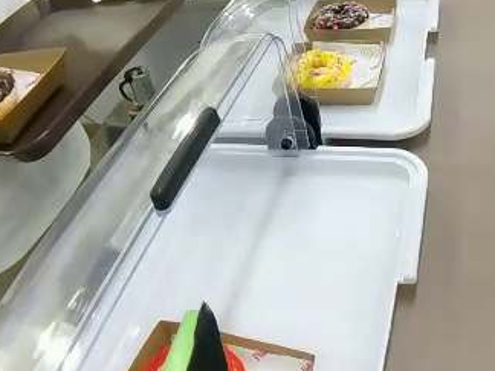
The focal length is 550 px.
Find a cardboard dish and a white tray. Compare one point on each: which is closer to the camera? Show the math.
Cardboard dish: at (376, 31), depth ≈ 83.1 cm
White tray: at (298, 246), depth ≈ 53.3 cm
Depths: 53.3 < 83.1
Closer to the camera: white tray
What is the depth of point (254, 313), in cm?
47.7
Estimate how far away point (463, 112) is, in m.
0.69
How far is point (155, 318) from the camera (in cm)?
48.2
